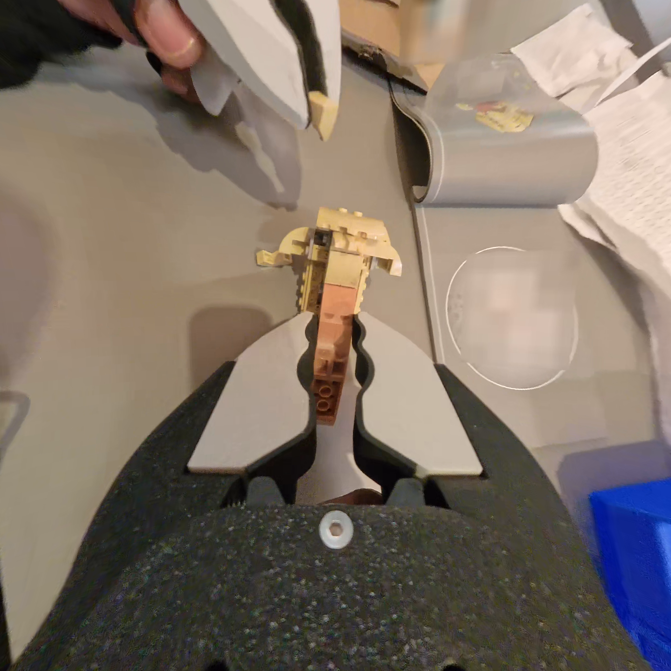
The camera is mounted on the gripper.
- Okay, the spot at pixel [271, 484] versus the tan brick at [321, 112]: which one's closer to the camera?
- The spot at pixel [271, 484].
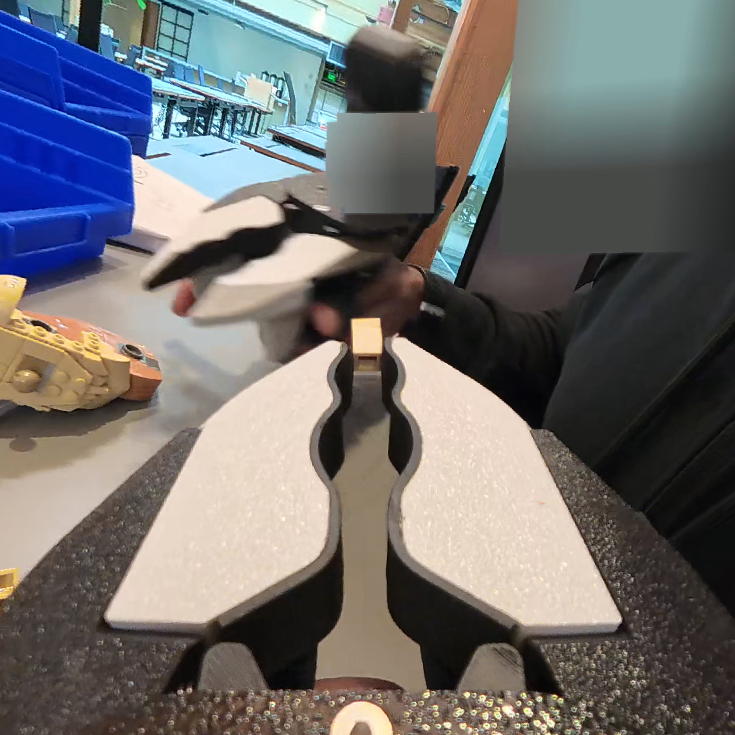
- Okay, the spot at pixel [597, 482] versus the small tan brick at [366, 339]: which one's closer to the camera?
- The spot at pixel [597, 482].
